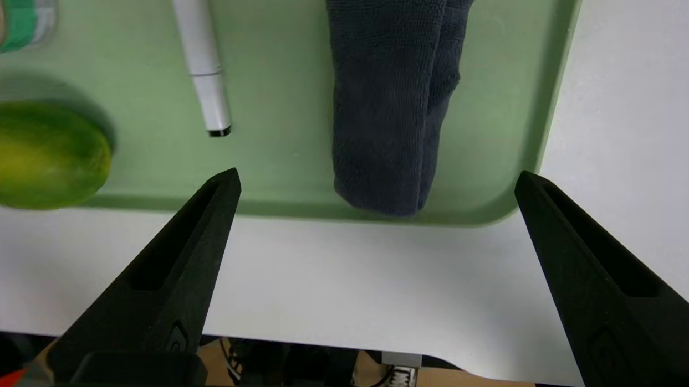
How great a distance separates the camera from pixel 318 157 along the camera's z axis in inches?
8.97

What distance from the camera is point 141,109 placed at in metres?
0.229

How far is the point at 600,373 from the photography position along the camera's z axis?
75mm

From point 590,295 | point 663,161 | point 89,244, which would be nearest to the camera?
point 590,295

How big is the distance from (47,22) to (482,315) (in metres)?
0.343

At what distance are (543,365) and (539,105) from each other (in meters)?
0.218

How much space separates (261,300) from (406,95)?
218mm

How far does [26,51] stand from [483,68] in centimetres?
27.2

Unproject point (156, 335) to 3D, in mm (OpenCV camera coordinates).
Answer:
(-34, 26, 65)

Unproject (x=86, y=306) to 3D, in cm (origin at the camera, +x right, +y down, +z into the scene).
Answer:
(-24.6, 10.8, 33.9)

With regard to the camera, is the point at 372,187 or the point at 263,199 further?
the point at 263,199

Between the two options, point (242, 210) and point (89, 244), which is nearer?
point (242, 210)

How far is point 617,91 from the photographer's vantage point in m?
0.187

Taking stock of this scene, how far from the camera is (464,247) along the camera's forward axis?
24.6 cm

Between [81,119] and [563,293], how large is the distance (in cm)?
25.8

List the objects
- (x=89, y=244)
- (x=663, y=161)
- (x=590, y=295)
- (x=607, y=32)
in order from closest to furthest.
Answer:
(x=590, y=295) → (x=607, y=32) → (x=663, y=161) → (x=89, y=244)

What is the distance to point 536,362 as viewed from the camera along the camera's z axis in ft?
0.943

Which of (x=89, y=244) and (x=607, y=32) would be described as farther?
(x=89, y=244)

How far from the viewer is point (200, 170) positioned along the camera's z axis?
0.245 meters

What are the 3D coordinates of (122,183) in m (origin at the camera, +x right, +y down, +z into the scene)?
(-0.161, -0.007, 0.260)

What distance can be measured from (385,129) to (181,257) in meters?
0.111

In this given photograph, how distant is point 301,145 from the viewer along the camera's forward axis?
22.6 centimetres

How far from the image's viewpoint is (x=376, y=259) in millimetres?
261
